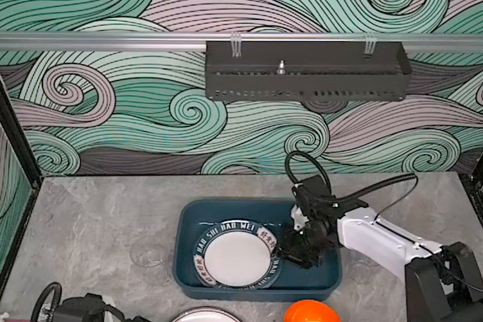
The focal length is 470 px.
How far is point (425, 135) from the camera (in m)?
1.204
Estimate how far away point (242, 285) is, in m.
0.993
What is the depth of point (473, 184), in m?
1.286
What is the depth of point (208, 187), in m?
1.235
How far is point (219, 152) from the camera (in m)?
1.229
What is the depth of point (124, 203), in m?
1.197
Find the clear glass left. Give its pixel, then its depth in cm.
(146, 251), 104.8 cm
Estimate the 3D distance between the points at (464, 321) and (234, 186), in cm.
74.2
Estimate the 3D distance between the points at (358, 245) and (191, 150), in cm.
61.8
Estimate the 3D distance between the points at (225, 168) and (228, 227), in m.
0.233
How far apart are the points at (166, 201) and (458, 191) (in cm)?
77.1
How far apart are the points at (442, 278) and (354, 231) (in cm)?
15.0
